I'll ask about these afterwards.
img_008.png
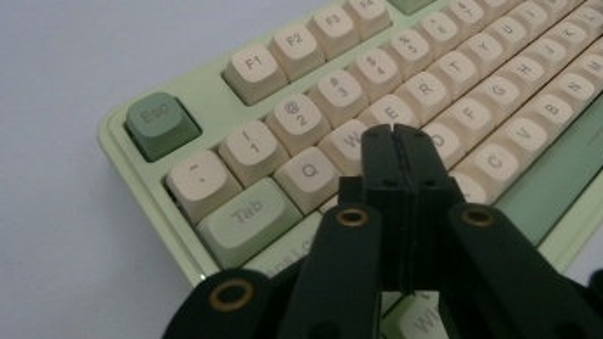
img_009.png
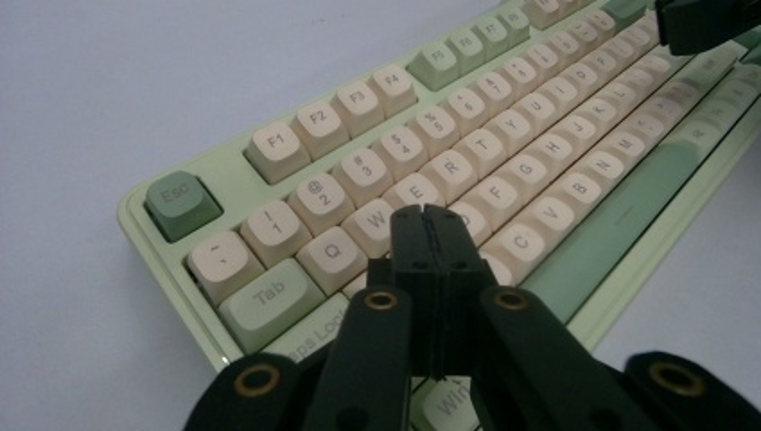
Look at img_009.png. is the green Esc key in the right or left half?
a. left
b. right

a. left

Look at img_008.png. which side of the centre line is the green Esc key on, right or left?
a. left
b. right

a. left

